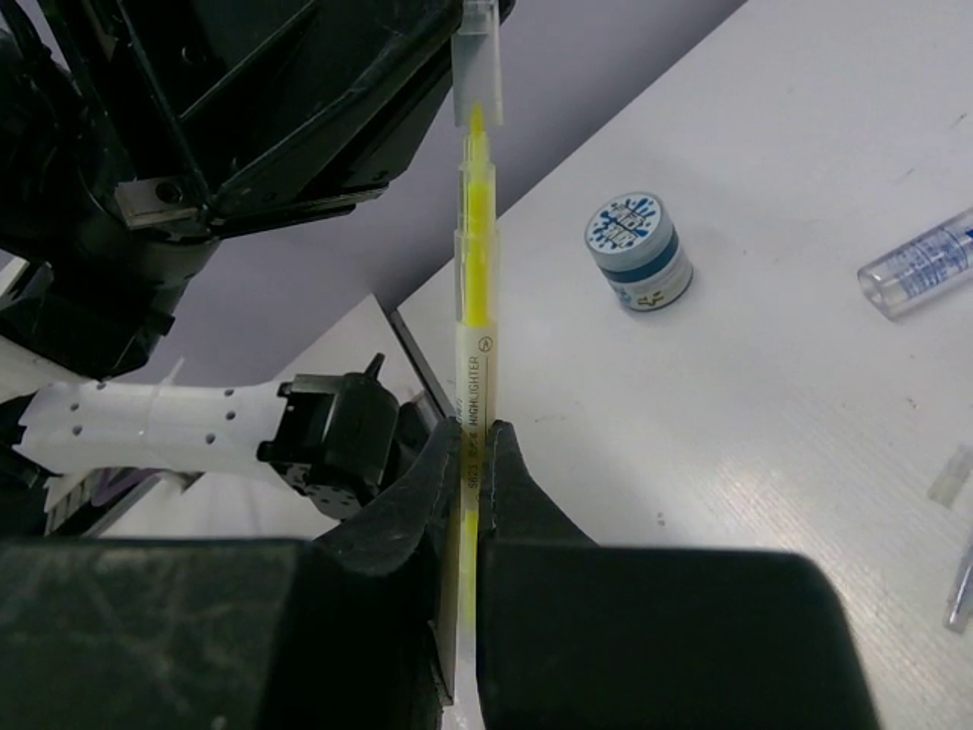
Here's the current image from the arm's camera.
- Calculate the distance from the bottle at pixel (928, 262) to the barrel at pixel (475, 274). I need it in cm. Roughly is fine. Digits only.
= 35
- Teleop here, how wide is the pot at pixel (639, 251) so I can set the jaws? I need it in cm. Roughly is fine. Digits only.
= 6
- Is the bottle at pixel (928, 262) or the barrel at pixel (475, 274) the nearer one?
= barrel
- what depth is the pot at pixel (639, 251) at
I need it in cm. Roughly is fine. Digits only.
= 43
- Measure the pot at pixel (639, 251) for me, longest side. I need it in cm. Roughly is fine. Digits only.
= 9
